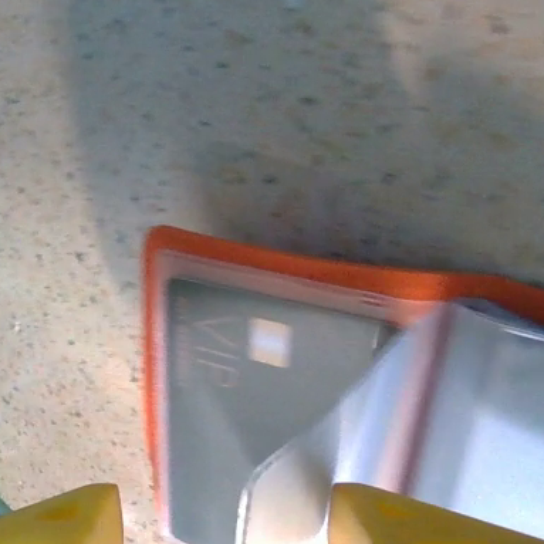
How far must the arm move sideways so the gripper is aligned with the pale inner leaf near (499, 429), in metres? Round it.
Right 0.06 m.
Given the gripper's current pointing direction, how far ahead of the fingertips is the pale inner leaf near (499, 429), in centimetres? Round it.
~2 cm.
